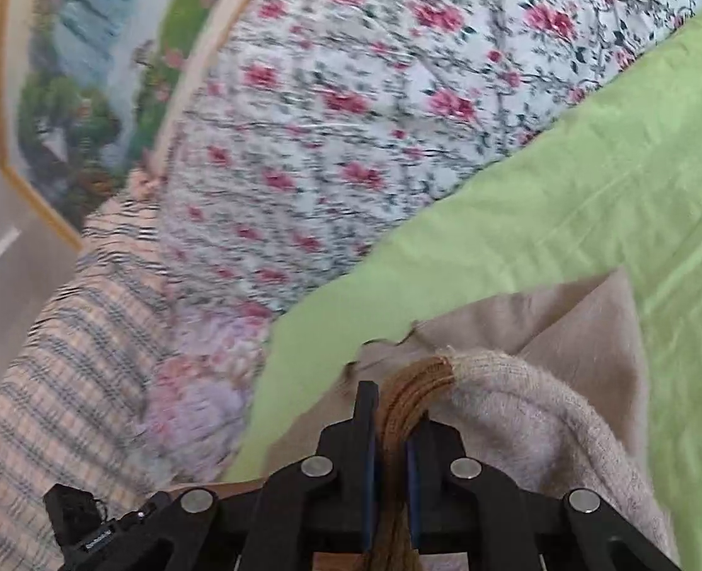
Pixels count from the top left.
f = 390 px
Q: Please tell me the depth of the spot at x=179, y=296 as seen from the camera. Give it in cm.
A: About 79.8 centimetres
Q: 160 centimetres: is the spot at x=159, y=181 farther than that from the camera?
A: No
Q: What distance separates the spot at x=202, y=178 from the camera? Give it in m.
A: About 0.554 metres
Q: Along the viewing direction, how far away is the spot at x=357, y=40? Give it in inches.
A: About 13.7 inches
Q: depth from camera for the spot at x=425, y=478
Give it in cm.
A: About 7.7 centimetres
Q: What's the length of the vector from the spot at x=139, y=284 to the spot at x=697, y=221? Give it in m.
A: About 0.891 metres
